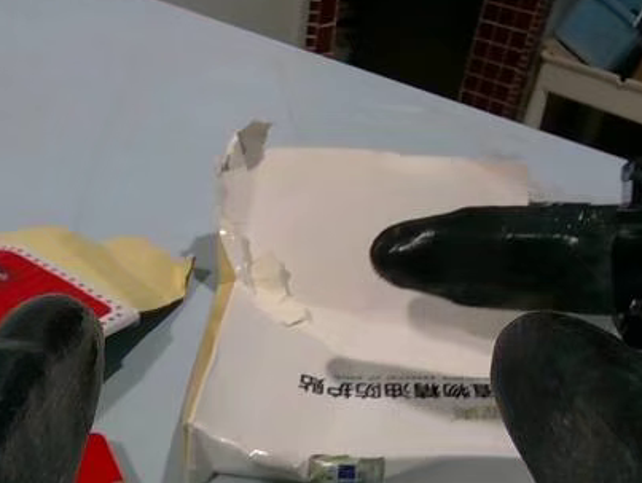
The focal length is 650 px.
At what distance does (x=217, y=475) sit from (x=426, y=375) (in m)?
0.072

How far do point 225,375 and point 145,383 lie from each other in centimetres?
2.4

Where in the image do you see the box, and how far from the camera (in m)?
[375,330], 0.217 m

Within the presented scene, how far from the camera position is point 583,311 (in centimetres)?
18.4

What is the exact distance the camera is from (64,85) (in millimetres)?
394

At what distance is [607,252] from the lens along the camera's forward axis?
0.176 metres

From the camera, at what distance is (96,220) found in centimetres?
26.1

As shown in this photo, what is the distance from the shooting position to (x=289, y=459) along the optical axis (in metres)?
0.162

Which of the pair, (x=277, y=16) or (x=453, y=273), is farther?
(x=277, y=16)

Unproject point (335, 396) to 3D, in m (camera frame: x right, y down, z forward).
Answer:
(0.004, 0.045, 0.187)

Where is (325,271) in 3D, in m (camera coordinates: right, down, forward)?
(0.001, 0.012, 0.242)

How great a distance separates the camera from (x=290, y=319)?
21.6 centimetres

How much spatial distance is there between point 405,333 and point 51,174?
181 millimetres

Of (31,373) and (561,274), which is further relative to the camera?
(561,274)

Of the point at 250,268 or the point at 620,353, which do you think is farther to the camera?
the point at 250,268

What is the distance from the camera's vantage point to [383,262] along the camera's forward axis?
201 mm

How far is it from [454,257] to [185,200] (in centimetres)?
13.8

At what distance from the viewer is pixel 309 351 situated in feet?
0.672
